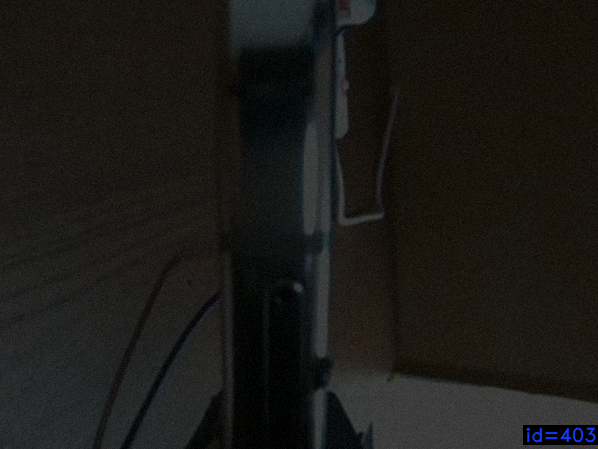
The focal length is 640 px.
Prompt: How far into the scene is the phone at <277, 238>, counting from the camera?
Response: 63 millimeters.

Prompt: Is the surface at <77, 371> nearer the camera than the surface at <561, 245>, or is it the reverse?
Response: The surface at <77, 371>.

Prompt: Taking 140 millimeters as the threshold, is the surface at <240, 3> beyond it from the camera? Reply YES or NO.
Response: NO.

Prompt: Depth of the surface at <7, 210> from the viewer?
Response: 242 millimeters.

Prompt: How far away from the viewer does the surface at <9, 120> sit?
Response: 242 millimeters.

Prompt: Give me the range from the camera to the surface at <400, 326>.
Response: 1015 millimeters.

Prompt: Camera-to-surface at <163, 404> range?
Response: 352 millimeters.

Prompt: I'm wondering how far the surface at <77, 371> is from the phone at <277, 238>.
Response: 248 millimeters.

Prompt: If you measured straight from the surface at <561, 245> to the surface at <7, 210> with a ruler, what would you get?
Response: 817 millimeters.

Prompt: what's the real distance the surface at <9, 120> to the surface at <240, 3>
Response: 212 millimeters.

